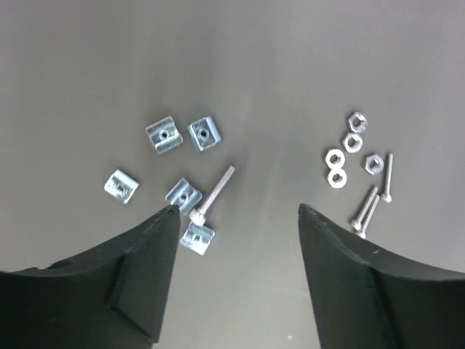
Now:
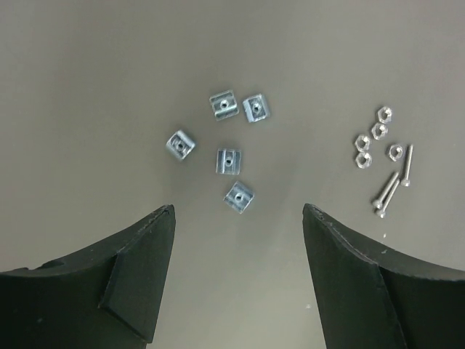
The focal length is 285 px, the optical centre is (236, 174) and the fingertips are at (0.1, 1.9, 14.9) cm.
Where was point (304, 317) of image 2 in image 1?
[287, 347]
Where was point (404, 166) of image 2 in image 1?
[384, 179]
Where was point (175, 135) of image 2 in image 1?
[112, 177]
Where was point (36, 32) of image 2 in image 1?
out of view
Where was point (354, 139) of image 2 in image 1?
[323, 153]
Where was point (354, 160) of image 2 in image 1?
[326, 178]
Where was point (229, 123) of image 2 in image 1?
[174, 155]
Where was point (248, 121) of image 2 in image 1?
[196, 149]
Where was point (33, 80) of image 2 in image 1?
out of view
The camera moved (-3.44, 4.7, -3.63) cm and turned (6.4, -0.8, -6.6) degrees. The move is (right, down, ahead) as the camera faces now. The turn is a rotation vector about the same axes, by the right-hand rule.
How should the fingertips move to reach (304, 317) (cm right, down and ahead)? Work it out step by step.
Match in image 1: (287, 347)
Lens distortion: small
With the camera's turn undone = (287, 347) rotated by (-6.4, 0.8, 6.6) degrees = (272, 400)
Parallax in y = 400 - 317 = 83 px
Pixels from centre = 400 - 174 = 226 px
Depth = (focal length * move down - pixels from centre * move ahead) / parallax = (285 * 4.7 - 226 * (-3.63)) / 83 = (1339.5 - (-820.38)) / 83 = 2159.88 / 83 = 26.0 cm
Right of the camera = (x - centre x) * depth / focal length = (304 - 236) * 26.0 / 285 = 6.2 cm
Down from the camera = (y - centre y) * depth / focal length = (317 - 174) * 26.0 / 285 = 13.0 cm
From the fingertips = (right, down, depth) - fingertips = (6.2, 13.0, 26.0) - (0.1, 1.9, 14.9) = (6.1, 11.1, 11.1) cm
Is that point where the fingertips would close? no
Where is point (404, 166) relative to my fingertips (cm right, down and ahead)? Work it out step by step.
Match in image 1: (384, 179)
Lens distortion: small
With the camera's turn undone = (384, 179) rotated by (-6.4, 0.8, 6.6) degrees = (387, 229)
Parallax in y = 229 - 166 = 63 px
Pixels from centre = 229 - 174 = 55 px
Depth = (focal length * move down - pixels from centre * move ahead) / parallax = (285 * 4.7 - 55 * (-3.63)) / 63 = (1339.5 - (-199.65)) / 63 = 1539.15 / 63 = 24.4 cm
Right of the camera ≈ 14.6 cm
Down from the camera ≈ -0.7 cm
From the fingertips = (right, down, depth) - fingertips = (14.6, -0.7, 24.4) - (0.1, 1.9, 14.9) = (14.5, -2.6, 9.5) cm
Is that point where the fingertips would close? no
